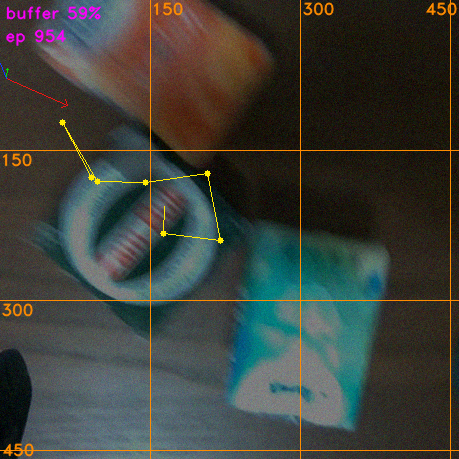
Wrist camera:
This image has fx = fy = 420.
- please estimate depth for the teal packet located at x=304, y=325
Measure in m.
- The teal packet located at x=304, y=325 has a depth from the camera of 0.160 metres.
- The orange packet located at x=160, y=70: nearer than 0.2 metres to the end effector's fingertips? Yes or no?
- yes
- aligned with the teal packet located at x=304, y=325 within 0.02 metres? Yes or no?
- no
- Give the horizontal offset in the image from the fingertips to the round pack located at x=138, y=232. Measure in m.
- The left/right displacement of the round pack located at x=138, y=232 relative to the tool tip is 0.035 metres left.
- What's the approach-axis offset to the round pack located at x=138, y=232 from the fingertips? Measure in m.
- The round pack located at x=138, y=232 lies ahead of the gripper tips, along the gripper axis, by 0.072 metres.
